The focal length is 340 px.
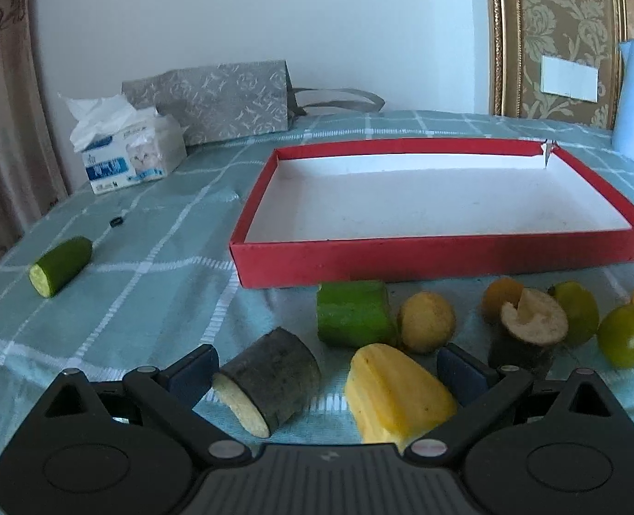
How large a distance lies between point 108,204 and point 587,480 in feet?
1.57

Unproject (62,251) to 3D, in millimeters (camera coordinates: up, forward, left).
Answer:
(7, 243, 224)

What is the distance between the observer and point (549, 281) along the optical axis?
0.19m

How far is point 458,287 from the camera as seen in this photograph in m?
0.20

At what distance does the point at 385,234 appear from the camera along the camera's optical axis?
0.814ft

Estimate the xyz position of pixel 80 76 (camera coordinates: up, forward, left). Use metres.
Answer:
(0.533, 0.731, 0.698)

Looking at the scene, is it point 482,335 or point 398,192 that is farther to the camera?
point 398,192

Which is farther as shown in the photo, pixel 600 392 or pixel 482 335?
pixel 482 335

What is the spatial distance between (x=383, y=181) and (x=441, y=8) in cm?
61.0

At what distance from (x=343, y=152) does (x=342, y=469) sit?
32.8 centimetres

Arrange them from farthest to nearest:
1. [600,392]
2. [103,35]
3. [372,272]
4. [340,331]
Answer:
[103,35], [372,272], [340,331], [600,392]

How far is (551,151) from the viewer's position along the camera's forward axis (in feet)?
1.04

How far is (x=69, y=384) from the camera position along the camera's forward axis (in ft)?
0.25

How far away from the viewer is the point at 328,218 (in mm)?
275

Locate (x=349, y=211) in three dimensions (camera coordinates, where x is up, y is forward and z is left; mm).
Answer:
(38, 284, -27)

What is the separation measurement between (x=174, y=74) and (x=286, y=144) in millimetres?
234

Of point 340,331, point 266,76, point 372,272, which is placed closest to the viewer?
point 340,331

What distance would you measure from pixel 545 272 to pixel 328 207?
0.591ft

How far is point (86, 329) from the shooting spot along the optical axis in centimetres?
19.8

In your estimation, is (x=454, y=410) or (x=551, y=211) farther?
(x=551, y=211)

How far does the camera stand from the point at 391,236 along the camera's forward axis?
0.812 feet

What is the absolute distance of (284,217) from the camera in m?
0.28

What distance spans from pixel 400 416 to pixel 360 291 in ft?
0.21
